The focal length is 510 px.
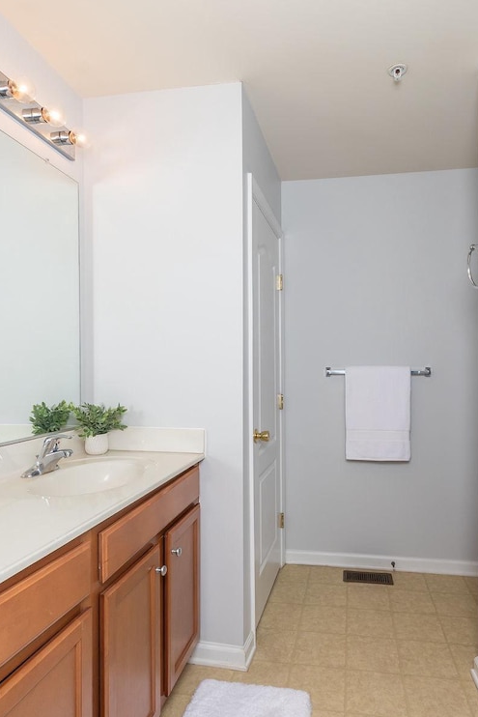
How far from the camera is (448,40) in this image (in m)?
1.81

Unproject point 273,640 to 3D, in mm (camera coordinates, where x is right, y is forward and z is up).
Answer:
(157, 2214, -1265)

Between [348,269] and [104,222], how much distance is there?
5.07ft

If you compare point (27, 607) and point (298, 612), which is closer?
point (27, 607)

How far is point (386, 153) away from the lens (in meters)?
2.75

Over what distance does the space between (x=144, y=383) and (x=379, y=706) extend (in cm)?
151

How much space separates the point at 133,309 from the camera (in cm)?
215

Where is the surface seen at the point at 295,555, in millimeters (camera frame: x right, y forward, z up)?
(359, 3114, -1235)

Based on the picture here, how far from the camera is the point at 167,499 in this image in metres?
1.65

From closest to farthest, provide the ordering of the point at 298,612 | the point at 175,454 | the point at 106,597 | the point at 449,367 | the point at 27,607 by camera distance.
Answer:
the point at 27,607 < the point at 106,597 < the point at 175,454 < the point at 298,612 < the point at 449,367

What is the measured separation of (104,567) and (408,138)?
7.91 feet

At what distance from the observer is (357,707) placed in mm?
1763

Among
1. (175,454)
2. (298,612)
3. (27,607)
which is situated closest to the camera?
(27,607)

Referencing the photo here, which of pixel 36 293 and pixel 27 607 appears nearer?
pixel 27 607

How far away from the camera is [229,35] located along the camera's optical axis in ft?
5.87

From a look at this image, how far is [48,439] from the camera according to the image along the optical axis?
1716mm

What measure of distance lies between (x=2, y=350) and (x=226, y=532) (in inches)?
43.0

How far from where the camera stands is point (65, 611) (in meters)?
1.08

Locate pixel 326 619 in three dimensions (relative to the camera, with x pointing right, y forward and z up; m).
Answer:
(0.43, 2.40, -1.27)

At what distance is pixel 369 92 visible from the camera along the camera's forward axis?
215cm

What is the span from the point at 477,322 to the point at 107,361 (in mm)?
2106

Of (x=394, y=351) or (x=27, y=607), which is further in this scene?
(x=394, y=351)

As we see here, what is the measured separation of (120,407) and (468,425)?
2040mm
